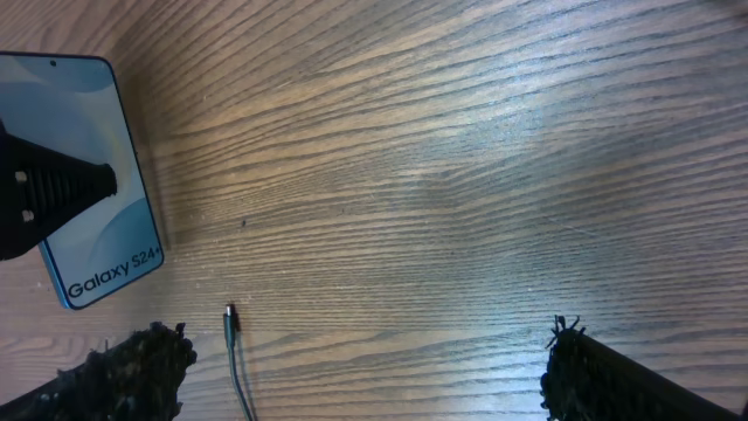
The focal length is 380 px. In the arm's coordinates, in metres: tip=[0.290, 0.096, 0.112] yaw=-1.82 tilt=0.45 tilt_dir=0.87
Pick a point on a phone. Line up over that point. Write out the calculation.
Phone: pixel (61, 105)
Spot straight below the gripper: (463, 225)
Error right in the image ≈ -0.237 m
Error up in the image ≈ 0.063 m
Image right, in the arm's axes = (cos(yaw), sin(yaw)) = (cos(-1.82), sin(-1.82)) = (-0.247, -0.969)
Image up, in the arm's axes = (-sin(yaw), cos(yaw)) = (0.969, -0.247)
Move = error right × image right + error up × image up = -0.237 × (-0.247, -0.969) + 0.063 × (0.969, -0.247) = (0.120, 0.214) m
Goal = tip + move = (0.290, 0.096) + (0.120, 0.214) = (0.410, 0.310) m
Distance to move = √(0.120² + 0.214²) = 0.245 m
Lined up to begin with (within 0.02 m)? 0.245 ≥ 0.02, so no
